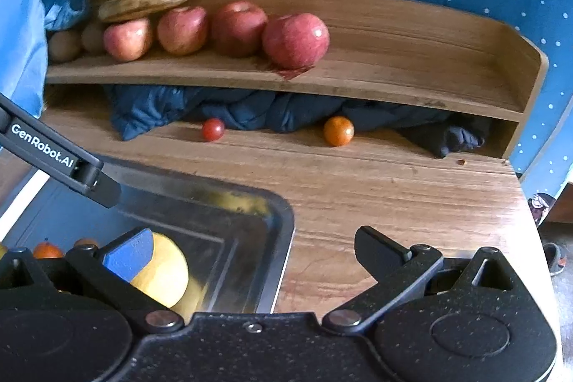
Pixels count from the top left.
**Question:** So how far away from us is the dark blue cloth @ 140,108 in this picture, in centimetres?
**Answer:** 35.5 centimetres

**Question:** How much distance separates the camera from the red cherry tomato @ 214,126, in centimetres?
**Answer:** 33.9 centimetres

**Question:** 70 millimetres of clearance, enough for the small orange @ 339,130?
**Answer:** yes

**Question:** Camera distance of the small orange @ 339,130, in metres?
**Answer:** 0.317 metres

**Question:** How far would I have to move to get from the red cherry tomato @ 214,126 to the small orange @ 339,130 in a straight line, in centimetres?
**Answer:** 13.5 centimetres

